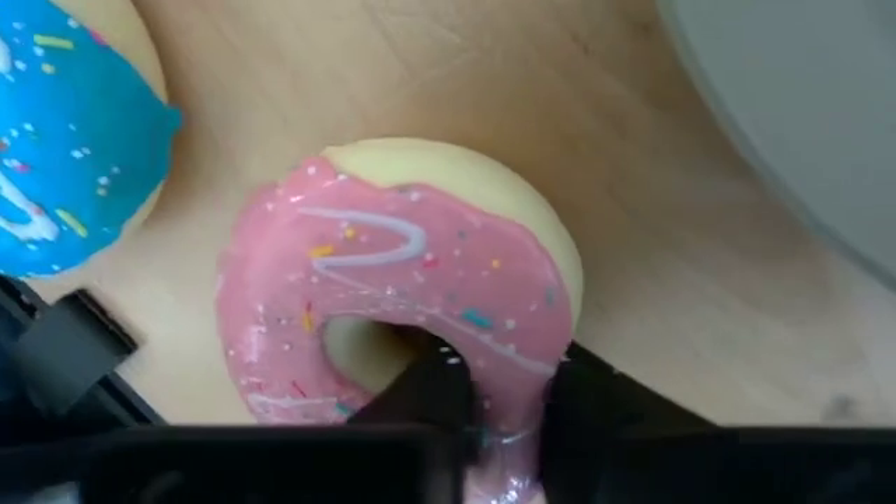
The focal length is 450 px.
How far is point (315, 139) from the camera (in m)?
0.094
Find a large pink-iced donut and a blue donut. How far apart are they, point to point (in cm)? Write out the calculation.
Large pink-iced donut: at (402, 235), depth ≈ 7.6 cm
Blue donut: at (88, 125), depth ≈ 7.8 cm
Offset in the image plane ≈ 5.9 cm
Depth offset = 7.8 − 7.6 = 0.2 cm
Distance = √(offset in the image plane² + depth offset²) = √(5.9² + 0.2²) = 5.9 cm
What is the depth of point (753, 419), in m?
0.099
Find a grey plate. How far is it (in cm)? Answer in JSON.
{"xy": [788, 58], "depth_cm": 5.6}
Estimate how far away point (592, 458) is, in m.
0.062
